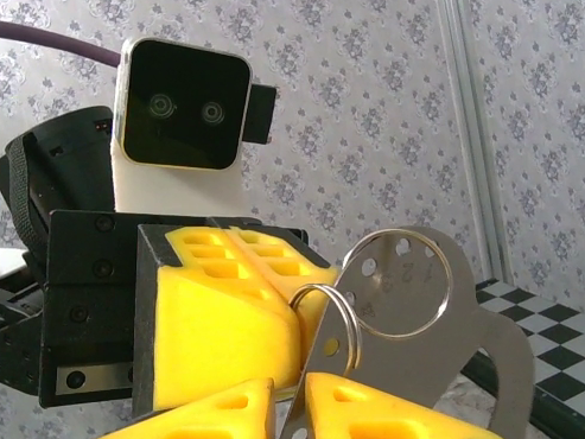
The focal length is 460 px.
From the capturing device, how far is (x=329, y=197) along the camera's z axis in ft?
2.567

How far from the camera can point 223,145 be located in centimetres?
17.0

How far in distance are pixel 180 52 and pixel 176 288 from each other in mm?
85

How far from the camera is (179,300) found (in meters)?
0.108

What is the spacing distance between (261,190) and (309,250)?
0.606m

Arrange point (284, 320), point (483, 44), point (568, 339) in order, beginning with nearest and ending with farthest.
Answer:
point (284, 320) → point (568, 339) → point (483, 44)

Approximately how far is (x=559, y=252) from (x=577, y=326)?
16.3cm

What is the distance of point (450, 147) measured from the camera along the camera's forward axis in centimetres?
83.3

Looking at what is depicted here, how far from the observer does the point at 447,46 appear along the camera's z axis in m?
0.798

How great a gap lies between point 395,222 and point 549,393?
379 millimetres

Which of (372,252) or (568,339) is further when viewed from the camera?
(568,339)

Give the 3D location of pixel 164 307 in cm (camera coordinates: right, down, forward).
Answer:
(-3.1, 2.1, 11.0)

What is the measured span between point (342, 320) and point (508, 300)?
2.364 ft

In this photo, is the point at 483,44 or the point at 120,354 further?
the point at 483,44

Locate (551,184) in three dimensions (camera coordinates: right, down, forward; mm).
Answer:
(402, -54, 720)

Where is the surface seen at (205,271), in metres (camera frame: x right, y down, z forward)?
(-0.022, 0.013, 0.119)

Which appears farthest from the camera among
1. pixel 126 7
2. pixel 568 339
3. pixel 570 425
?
pixel 126 7

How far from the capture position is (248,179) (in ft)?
2.426

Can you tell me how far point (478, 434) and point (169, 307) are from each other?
7.1 centimetres

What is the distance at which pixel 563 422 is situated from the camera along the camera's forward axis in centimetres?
48.1

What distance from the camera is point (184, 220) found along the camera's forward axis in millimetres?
166

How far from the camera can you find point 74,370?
156 mm

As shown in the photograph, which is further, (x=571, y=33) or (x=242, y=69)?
(x=571, y=33)
